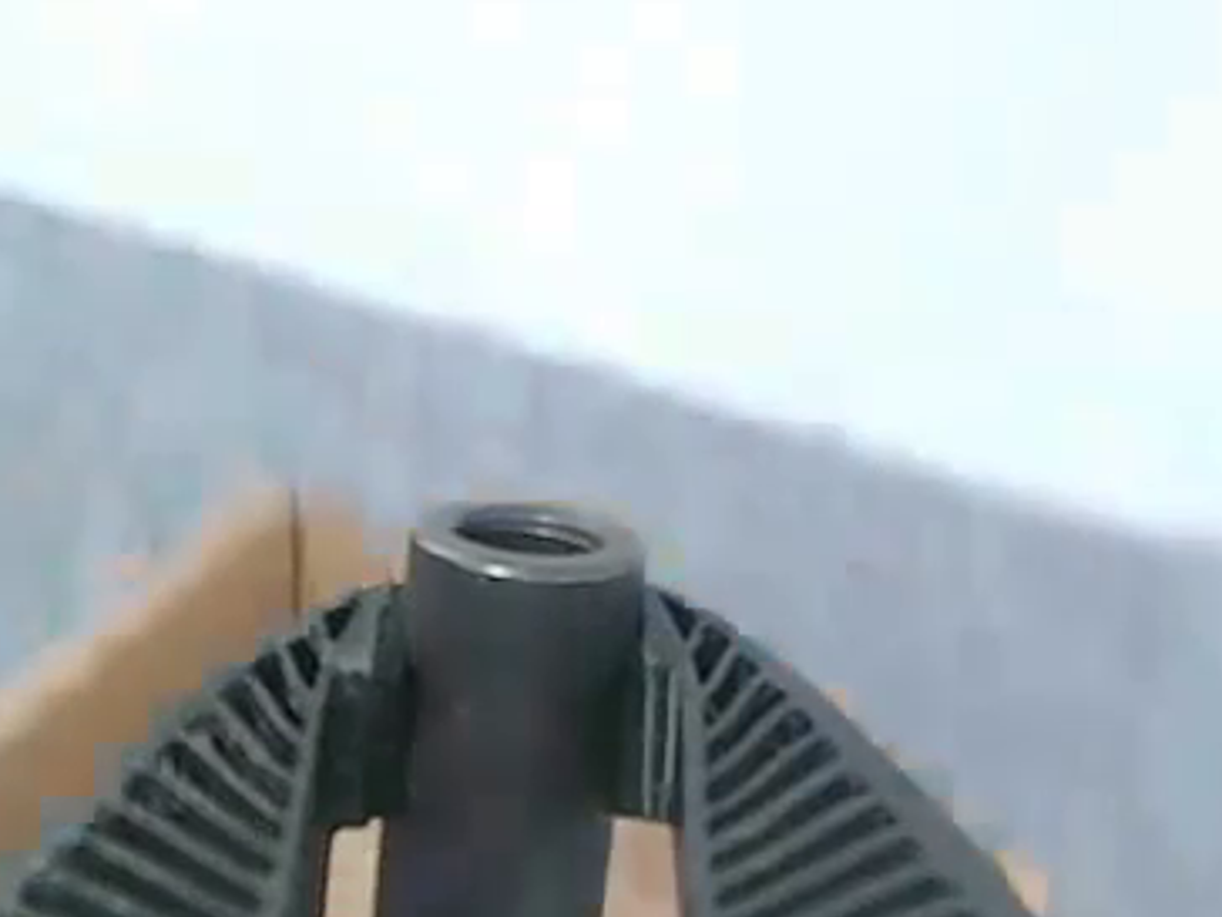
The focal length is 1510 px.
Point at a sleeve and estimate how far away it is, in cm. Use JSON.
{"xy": [505, 801], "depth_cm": 11.6}
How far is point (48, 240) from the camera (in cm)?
40.0
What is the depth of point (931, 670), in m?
0.331
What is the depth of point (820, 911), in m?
0.086
